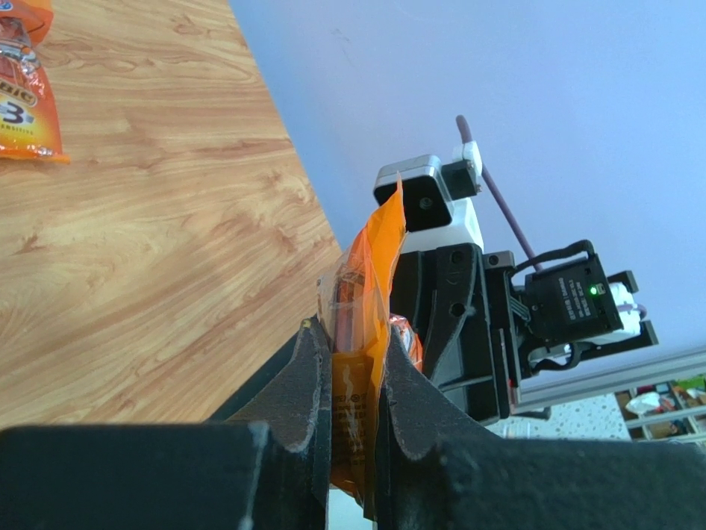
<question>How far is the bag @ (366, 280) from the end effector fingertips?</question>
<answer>26 mm</answer>
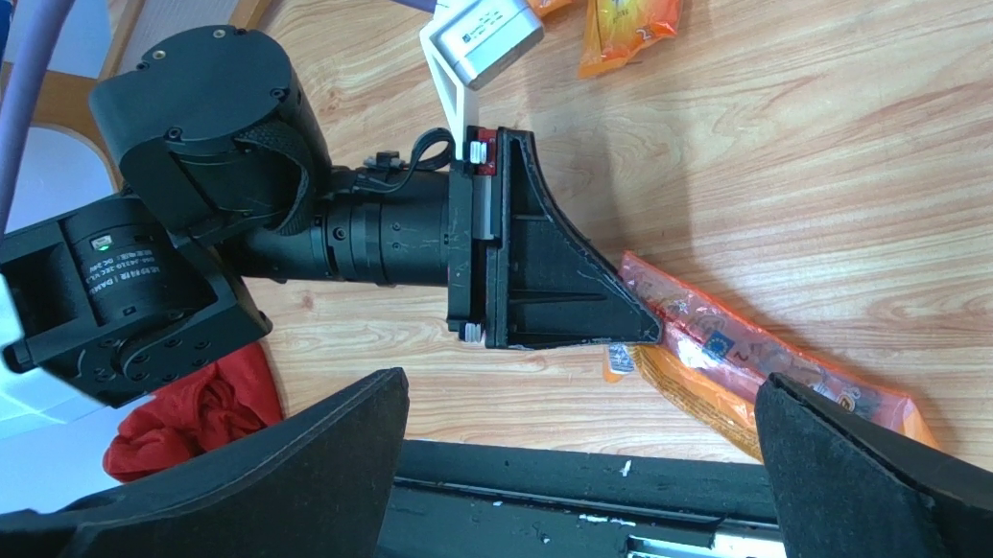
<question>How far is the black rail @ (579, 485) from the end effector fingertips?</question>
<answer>261 mm</answer>
